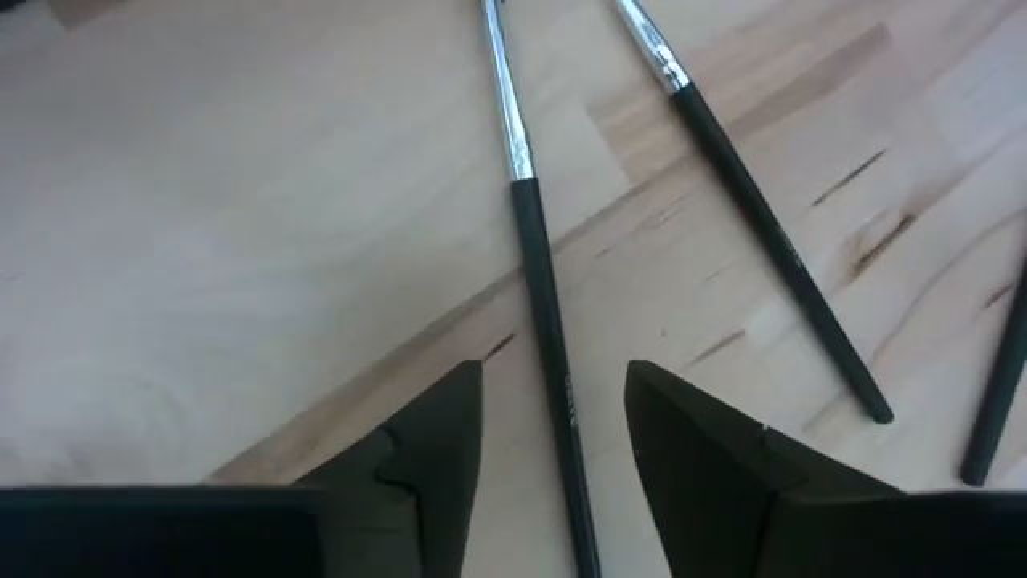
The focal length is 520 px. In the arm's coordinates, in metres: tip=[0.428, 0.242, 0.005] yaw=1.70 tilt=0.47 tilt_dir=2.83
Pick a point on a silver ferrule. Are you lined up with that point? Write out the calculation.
Silver ferrule: pixel (661, 58)
Going straight down, the gripper lands at: (553, 380)
Error right in the picture ~ 0.028 m
Error up in the picture ~ 0.077 m
Picture right, in the arm's axes = (cos(yaw), sin(yaw)) = (cos(1.70), sin(1.70)) = (-0.129, 0.992)
Picture up, in the arm's axes = (-sin(yaw), cos(yaw)) = (-0.992, -0.129)
Move = error right * picture right + error up * picture up = 0.028 * (-0.129, 0.992) + 0.077 * (-0.992, -0.129) = (-0.080, 0.018) m
Goal = tip + move = (0.428, 0.242) + (-0.080, 0.018) = (0.348, 0.260) m
Distance to move = sqrt((-0.080)**2 + 0.018**2) = 0.082 m
Lined up (within 0.02 m)? 0.082 >= 0.02, so no
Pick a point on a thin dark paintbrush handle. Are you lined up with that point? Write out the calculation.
Thin dark paintbrush handle: pixel (711, 138)
Going straight down, the gripper lands at: (553, 380)
Error right in the picture ~ 0.041 m
Error up in the picture ~ 0.058 m
Picture right, in the arm's axes = (cos(yaw), sin(yaw)) = (cos(1.70), sin(1.70)) = (-0.129, 0.992)
Picture up, in the arm's axes = (-sin(yaw), cos(yaw)) = (-0.992, -0.129)
Move = error right * picture right + error up * picture up = 0.041 * (-0.129, 0.992) + 0.058 * (-0.992, -0.129) = (-0.063, 0.033) m
Goal = tip + move = (0.428, 0.242) + (-0.063, 0.033) = (0.365, 0.275) m
Distance to move = sqrt((-0.063)**2 + 0.033**2) = 0.071 m
Lined up (within 0.02 m)? 0.071 >= 0.02, so no
